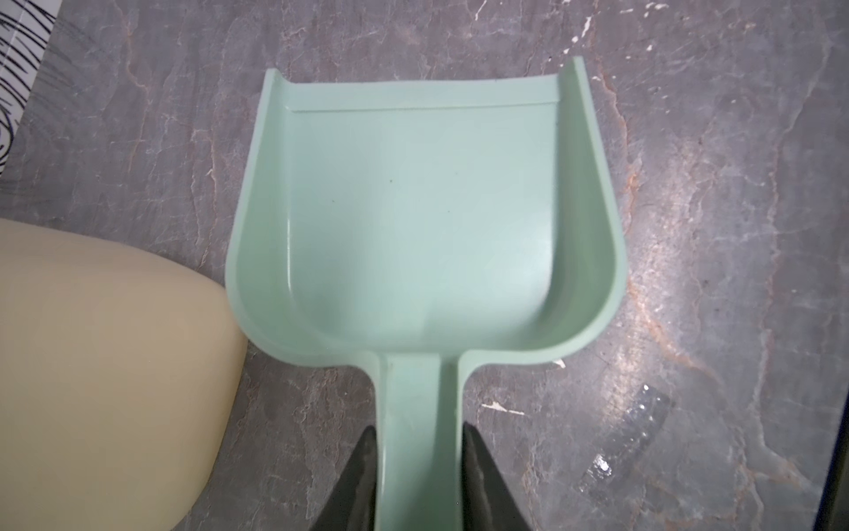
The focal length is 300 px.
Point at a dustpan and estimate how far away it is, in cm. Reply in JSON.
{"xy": [422, 207], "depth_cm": 13.4}
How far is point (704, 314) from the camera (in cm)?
16.9
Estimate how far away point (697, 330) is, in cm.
16.9
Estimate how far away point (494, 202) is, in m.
0.132
